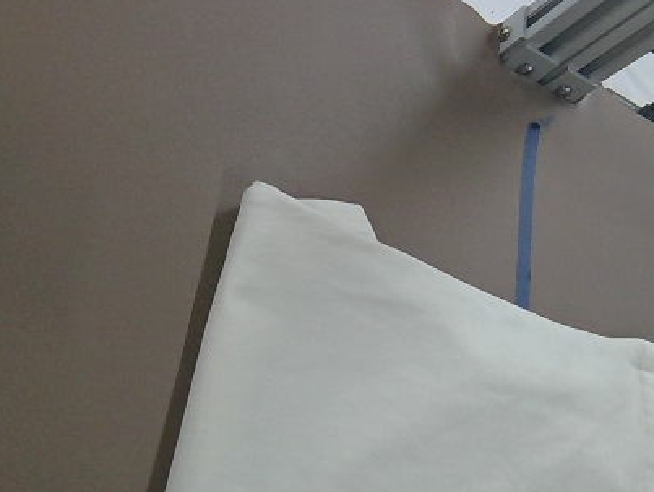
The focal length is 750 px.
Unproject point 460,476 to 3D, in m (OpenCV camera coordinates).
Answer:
(0.064, 0.110, 0.362)

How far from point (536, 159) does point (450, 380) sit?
0.16 meters

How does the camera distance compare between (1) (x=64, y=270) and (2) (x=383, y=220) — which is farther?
(2) (x=383, y=220)

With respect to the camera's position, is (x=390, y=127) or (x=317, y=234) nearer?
(x=317, y=234)

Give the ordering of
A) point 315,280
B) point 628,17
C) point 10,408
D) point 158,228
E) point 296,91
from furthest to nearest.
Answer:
point 628,17 > point 296,91 > point 315,280 > point 158,228 > point 10,408

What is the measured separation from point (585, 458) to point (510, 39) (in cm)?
25.0

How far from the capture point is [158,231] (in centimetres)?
32.6

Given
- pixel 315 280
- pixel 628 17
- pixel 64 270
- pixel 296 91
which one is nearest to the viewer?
pixel 64 270

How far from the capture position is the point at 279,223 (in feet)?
1.17

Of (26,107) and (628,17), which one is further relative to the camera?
(628,17)

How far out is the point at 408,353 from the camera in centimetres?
37.0

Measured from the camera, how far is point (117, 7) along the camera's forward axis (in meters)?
0.35

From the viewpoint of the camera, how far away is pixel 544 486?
386 mm

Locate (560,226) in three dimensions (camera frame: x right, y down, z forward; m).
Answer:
(0.142, -0.012, 0.458)

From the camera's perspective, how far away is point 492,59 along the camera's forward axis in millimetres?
473

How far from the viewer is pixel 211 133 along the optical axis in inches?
14.00

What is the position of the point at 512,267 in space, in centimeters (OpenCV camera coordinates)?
(10.4, 1.2, 42.6)

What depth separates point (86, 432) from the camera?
0.934ft

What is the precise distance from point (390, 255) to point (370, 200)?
3.1 cm

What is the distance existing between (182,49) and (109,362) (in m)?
0.16

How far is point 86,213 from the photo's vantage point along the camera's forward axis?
0.31m

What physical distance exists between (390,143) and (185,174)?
0.12m

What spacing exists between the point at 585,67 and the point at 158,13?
0.26 m
